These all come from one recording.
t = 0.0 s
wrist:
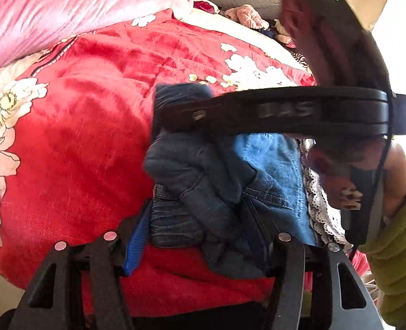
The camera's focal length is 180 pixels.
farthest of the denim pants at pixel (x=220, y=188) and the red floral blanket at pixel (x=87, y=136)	The red floral blanket.
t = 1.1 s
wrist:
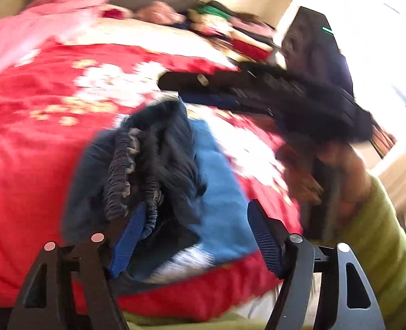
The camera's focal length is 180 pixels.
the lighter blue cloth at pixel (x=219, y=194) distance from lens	24 cm.
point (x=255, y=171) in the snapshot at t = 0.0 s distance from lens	11 cm.
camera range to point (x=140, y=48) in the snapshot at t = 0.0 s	23 cm.
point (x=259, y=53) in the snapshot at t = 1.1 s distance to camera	159 cm.
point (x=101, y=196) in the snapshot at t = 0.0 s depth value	11 cm.
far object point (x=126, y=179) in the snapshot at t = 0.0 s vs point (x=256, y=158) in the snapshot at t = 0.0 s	Point (x=256, y=158) in the snapshot at t = 0.0 s.
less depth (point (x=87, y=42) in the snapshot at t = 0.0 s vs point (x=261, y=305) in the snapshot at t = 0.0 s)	Point (x=261, y=305) in the snapshot at t = 0.0 s.
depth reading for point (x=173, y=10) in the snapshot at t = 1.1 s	135 cm.
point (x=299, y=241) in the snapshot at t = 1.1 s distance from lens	7 cm.
